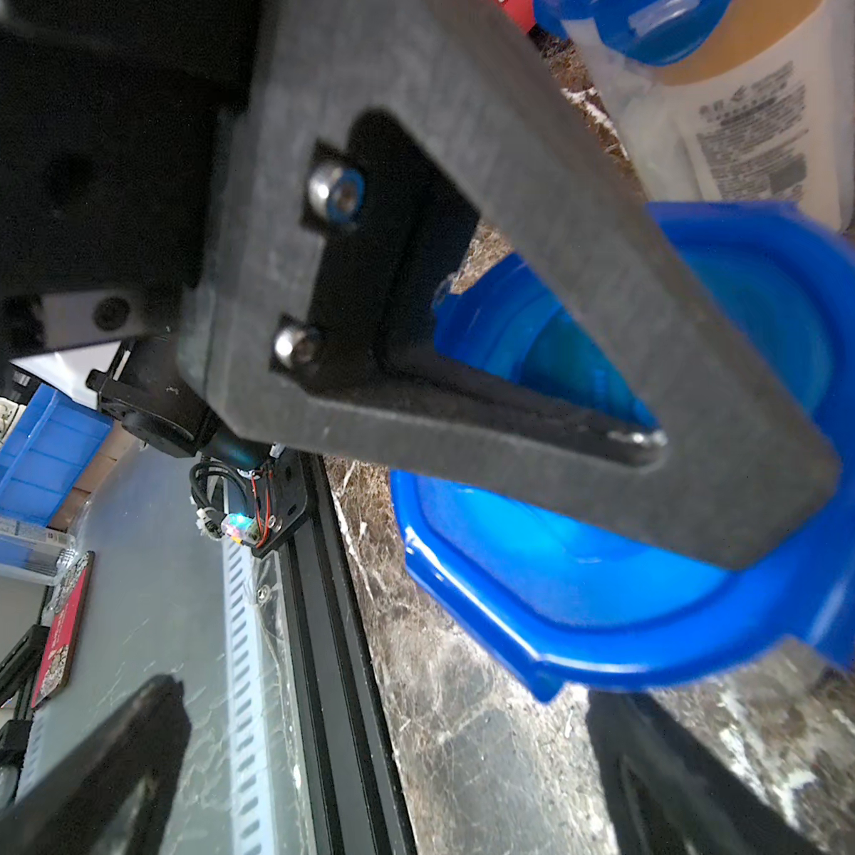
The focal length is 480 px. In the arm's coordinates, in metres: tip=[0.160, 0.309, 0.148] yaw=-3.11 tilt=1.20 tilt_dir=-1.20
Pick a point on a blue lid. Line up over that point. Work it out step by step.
Blue lid: pixel (595, 610)
Where the gripper would land: (626, 742)
Gap right in the image ~ 0.043 m, after correcting for the viewing angle (in raw pixels, the point is left of the landing spot)
Gap up in the image ~ 0.009 m
Image right, in the arm's axes = (cos(yaw), sin(yaw)) = (cos(-3.11), sin(-3.11)) = (-1.000, -0.032)
Image up, in the arm's axes = (-sin(yaw), cos(yaw)) = (0.032, -1.000)
Move = gap right * image right + gap up * image up = 0.043 * (-1.000, -0.032) + 0.009 * (0.032, -1.000) = (-0.043, -0.010) m
Goal = tip + move = (0.160, 0.309) + (-0.043, -0.010) = (0.117, 0.299) m
Distance to move = sqrt((-0.043)**2 + (-0.010)**2) = 0.044 m
Lined up before the move (within 0.02 m)? 0.044 >= 0.02, so no
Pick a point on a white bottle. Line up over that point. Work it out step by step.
White bottle: pixel (723, 81)
Where the gripper would land: (626, 742)
Gap right in the image ~ 0.106 m
Gap up in the image ~ 0.156 m
Image right, in the arm's axes = (cos(yaw), sin(yaw)) = (cos(-3.11), sin(-3.11)) = (-1.000, -0.032)
Image up, in the arm's axes = (-sin(yaw), cos(yaw)) = (0.032, -1.000)
Move = gap right * image right + gap up * image up = 0.106 * (-1.000, -0.032) + 0.156 * (0.032, -1.000) = (-0.101, -0.159) m
Goal = tip + move = (0.160, 0.309) + (-0.101, -0.159) = (0.059, 0.150) m
Distance to move = sqrt((-0.101)**2 + (-0.159)**2) = 0.188 m
Lined up before the move (within 0.02 m)? 0.188 >= 0.02, so no
